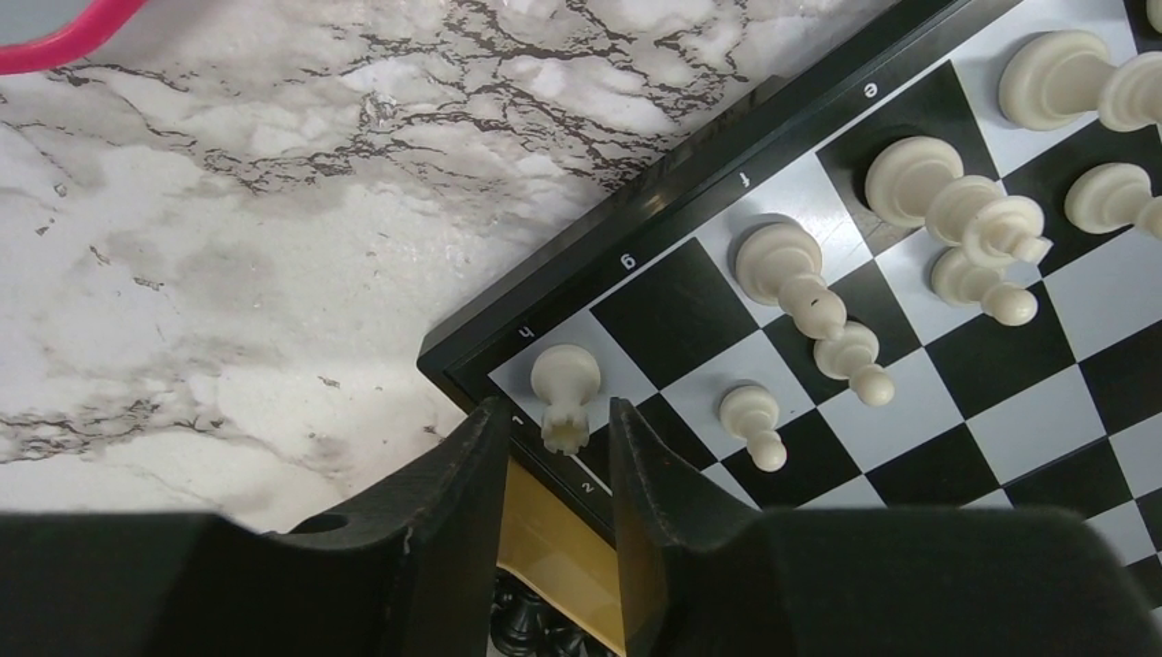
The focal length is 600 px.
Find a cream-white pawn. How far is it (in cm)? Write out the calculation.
Position in the image: (1111, 201)
Edges: (1112, 230), (1117, 164)
Size in pixels = sqrt((1117 - 1112)^2 + (230 - 164)^2) = 66 px
Real size ≈ 1.5 cm
Depth = focal length * real size / size in pixels = 600 * 1.5 / 66 = 13.6 cm
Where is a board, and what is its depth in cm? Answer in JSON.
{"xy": [1018, 424], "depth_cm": 17.0}
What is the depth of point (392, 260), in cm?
15.9
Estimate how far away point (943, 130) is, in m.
0.129
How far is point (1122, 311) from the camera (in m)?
0.153
